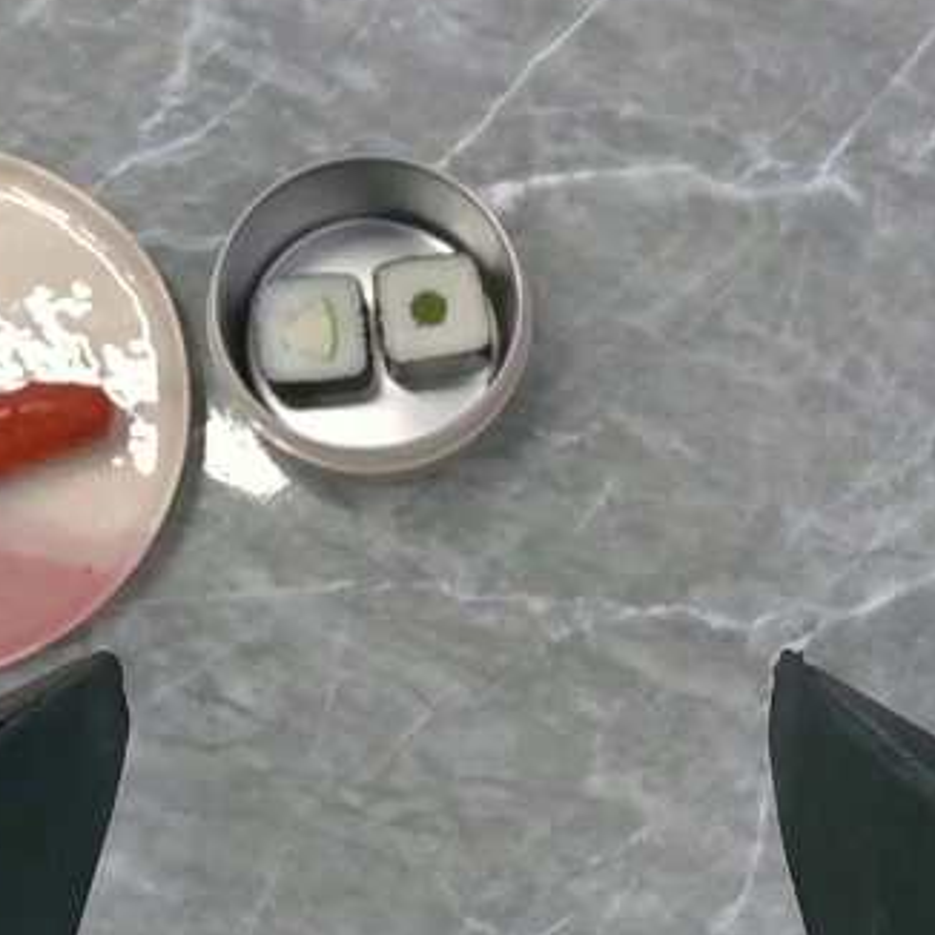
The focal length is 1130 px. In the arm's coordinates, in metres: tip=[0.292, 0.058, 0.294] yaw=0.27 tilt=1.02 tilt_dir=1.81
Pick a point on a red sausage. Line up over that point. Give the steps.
Red sausage: at (35, 423)
Where the gripper would land: (438, 702)
Gap right in the picture ~ -0.147 m
Gap up in the picture ~ 0.099 m
Picture right, in the arm's axes = (cos(yaw), sin(yaw)) = (cos(0.27), sin(0.27)) = (0.964, 0.267)
Picture up, in the arm's axes = (-sin(yaw), cos(yaw)) = (-0.267, 0.964)
Move = gap right * picture right + gap up * picture up = -0.147 * (0.964, 0.267) + 0.099 * (-0.267, 0.964) = (-0.168, 0.056) m
New position = tip + move = (0.292, 0.058) + (-0.168, 0.056) = (0.124, 0.114) m
Length of the move = sqrt((-0.168)**2 + 0.056**2) = 0.177 m
Lined up to begin with (within 0.02 m)? 0.177 >= 0.02, so no
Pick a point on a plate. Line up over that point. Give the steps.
Plate: at (53, 293)
Where the gripper would land: (438, 702)
Gap right in the picture ~ -0.152 m
Gap up in the picture ~ 0.157 m
Picture right, in the arm's axes = (cos(yaw), sin(yaw)) = (cos(0.27), sin(0.27)) = (0.964, 0.267)
Picture up, in the arm's axes = (-sin(yaw), cos(yaw)) = (-0.267, 0.964)
Move = gap right * picture right + gap up * picture up = -0.152 * (0.964, 0.267) + 0.157 * (-0.267, 0.964) = (-0.188, 0.111) m
New position = tip + move = (0.292, 0.058) + (-0.188, 0.111) = (0.104, 0.169) m
Length of the move = sqrt((-0.188)**2 + 0.111**2) = 0.218 m
Lined up to begin with (within 0.02 m)? 0.218 >= 0.02, so no
